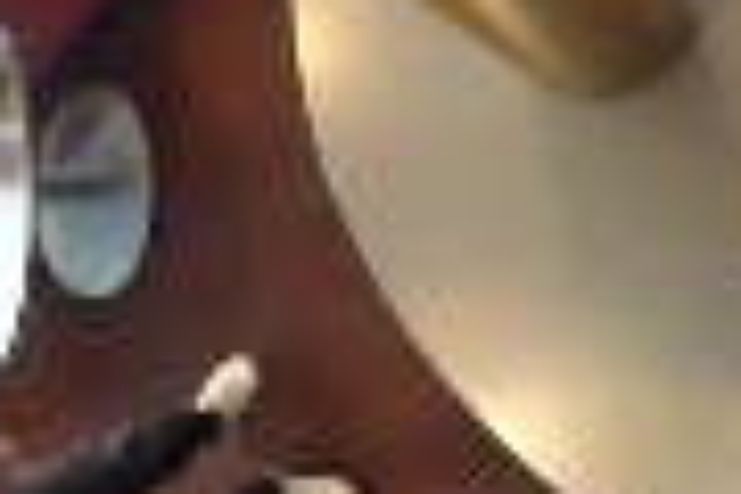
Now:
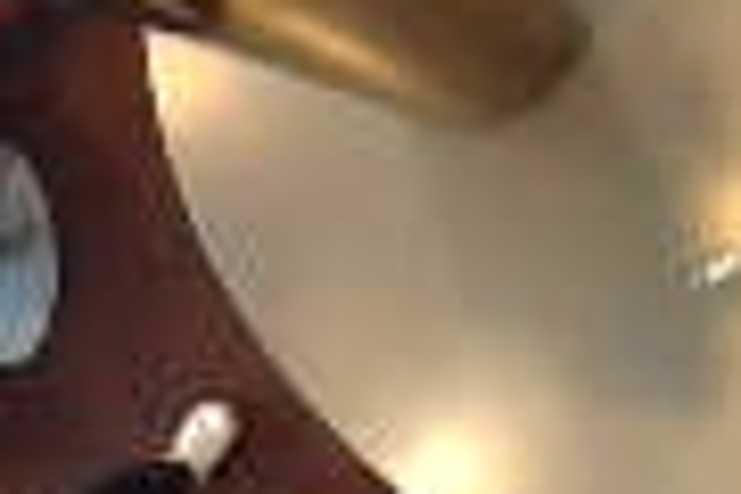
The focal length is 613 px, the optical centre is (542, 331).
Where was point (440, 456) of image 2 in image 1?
[533, 401]
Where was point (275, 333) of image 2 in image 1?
[393, 274]
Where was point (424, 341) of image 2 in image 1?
[523, 290]
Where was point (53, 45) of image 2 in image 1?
[169, 0]
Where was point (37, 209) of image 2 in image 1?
[137, 153]
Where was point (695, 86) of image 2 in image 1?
out of view
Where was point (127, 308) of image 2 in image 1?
[217, 255]
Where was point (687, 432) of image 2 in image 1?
out of view
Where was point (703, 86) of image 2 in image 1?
out of view
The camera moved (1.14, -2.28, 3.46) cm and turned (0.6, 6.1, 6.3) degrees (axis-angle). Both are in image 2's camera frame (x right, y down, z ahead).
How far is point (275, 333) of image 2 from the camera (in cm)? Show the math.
In image 1: (393, 274)
Lens distortion: too large to triangulate
Depth ~ 34.0 cm
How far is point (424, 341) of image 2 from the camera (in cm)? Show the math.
In image 1: (523, 290)
Lens distortion: small
Corrected for the turn = (523, 290) rotated by (-0.6, -6.1, -6.3) degrees = (453, 302)
Shift in y = 302 - 341 = -39 px
Pixels from centre = 302 - 331 = -29 px
Depth = (focal length * move down - pixels from centre * move ahead) / shift = (613 * (-2.28) - (-29) * 3.46) / (-39) = (-1397.64 - (-100.34)) / (-39) = -1297.3 / (-39) = 33.3 cm
